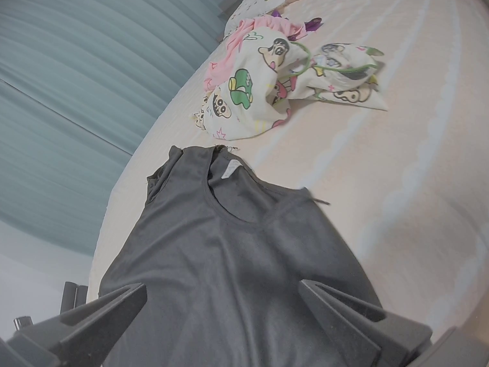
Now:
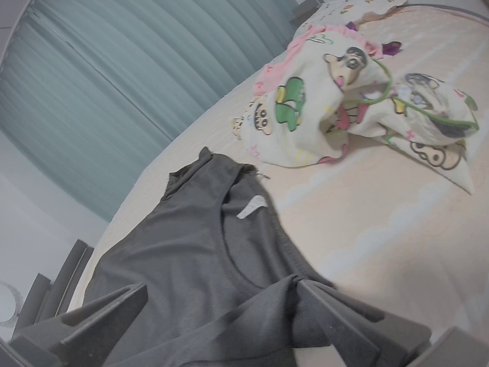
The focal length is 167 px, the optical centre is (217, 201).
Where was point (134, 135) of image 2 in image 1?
[92, 160]
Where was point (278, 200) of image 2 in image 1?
[251, 161]
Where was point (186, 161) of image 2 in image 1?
[157, 164]
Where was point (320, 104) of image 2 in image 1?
[263, 84]
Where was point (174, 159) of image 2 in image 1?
[140, 169]
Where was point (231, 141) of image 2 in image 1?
[196, 133]
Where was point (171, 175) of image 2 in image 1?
[149, 178]
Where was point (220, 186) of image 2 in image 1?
[201, 169]
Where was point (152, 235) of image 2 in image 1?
[149, 234]
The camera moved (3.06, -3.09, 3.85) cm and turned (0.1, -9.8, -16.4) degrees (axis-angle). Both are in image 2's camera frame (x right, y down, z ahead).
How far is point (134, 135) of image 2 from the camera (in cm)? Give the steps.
In image 1: (92, 160)
Lens distortion: too large to triangulate
Estimated depth ≈ 151.8 cm
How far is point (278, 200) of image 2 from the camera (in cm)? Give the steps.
In image 1: (251, 161)
Lens distortion: small
Corrected for the turn = (251, 161) rotated by (-0.1, 9.8, 16.4) degrees = (292, 175)
Shift in y = 175 − 200 = -25 px
Pixels from centre = 175 − 201 = -26 px
Depth = (focal length × move down − pixels from centre × move ahead) / shift = (167 × (-3.09) − (-26) × 3.85) / (-25) = (-516.03 − (-100.1)) / (-25) = -415.93 / (-25) = 16.6 cm
